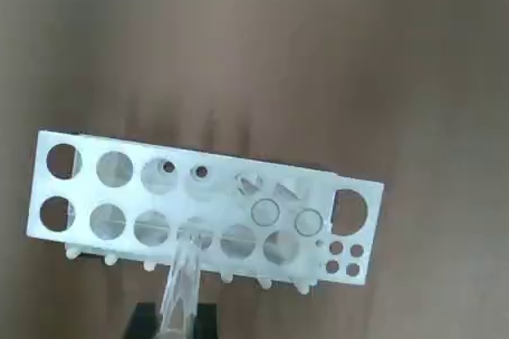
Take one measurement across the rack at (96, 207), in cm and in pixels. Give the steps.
Physical size ~ 22.1 cm
Edges: (31, 189), (373, 241)
Size in the image = sqrt((373 - 31)**2 + (241 - 189)**2) = 346 px
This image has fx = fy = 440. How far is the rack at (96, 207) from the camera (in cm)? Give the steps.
Distance from the camera = focal length * physical size / size in the image = 440 * 22.1 / 346 = 28.1 cm
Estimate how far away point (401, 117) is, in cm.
36.7
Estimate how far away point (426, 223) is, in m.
0.376
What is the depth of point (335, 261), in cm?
28.1
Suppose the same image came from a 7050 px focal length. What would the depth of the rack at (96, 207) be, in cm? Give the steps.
Distance from the camera = focal length * physical size / size in the image = 7050 * 22.1 / 346 = 450.3 cm
